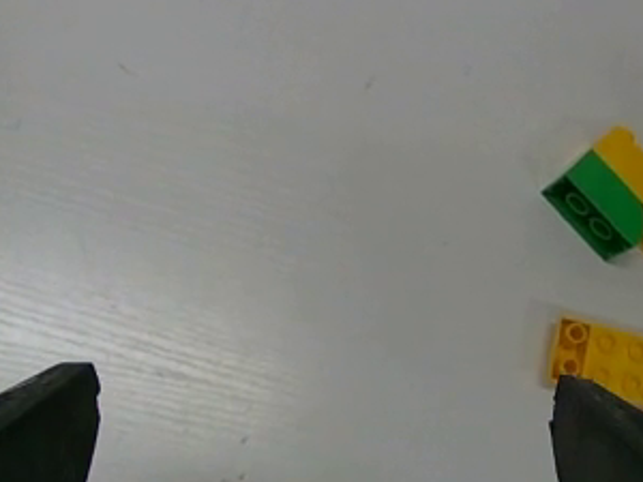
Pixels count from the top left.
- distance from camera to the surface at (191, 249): 38.8 centimetres
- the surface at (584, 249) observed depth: 41.2 centimetres
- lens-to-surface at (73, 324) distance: 37.4 centimetres
